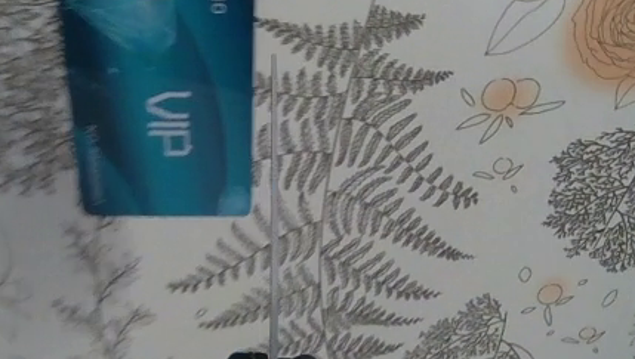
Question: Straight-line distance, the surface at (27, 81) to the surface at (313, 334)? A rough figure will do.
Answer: 13 cm

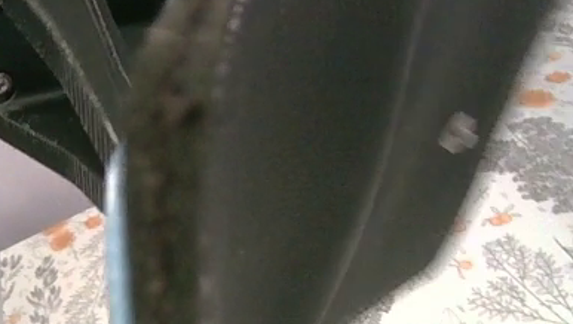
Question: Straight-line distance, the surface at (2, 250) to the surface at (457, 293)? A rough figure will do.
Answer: 53 cm

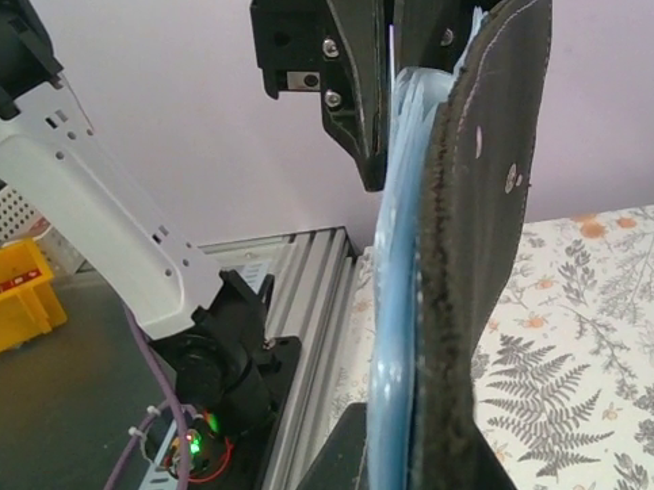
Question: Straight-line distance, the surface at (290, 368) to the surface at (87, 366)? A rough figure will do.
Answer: 27 cm

